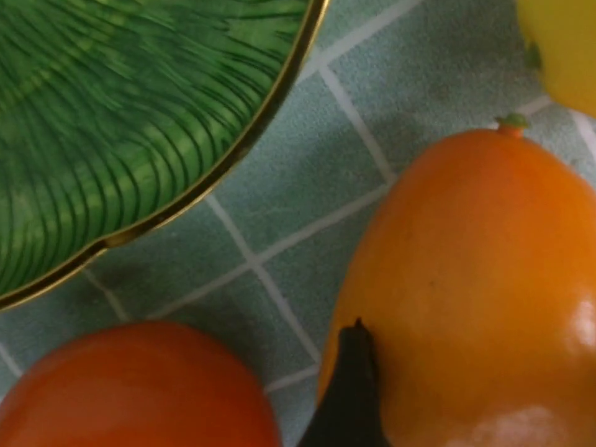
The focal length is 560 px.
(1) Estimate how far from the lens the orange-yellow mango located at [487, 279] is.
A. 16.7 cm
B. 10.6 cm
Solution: B.
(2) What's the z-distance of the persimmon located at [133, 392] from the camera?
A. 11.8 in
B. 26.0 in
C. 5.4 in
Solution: C.
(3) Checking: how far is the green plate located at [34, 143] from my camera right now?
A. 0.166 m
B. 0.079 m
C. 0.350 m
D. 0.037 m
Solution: A.
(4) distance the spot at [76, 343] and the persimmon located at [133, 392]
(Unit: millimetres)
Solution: 25 mm
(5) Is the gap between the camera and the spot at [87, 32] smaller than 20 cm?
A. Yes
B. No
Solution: A.
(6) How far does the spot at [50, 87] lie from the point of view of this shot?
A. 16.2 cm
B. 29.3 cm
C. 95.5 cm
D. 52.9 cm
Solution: A.
